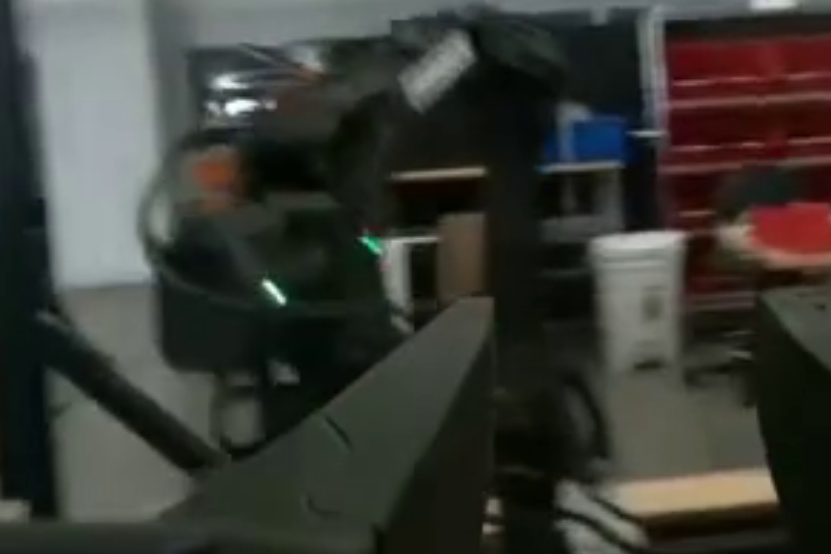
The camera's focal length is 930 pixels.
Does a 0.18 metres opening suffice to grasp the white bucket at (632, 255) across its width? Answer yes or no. No.
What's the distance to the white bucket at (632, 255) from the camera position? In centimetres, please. Around 413.7 centimetres.
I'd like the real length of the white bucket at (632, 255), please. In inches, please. Around 23.5 inches.
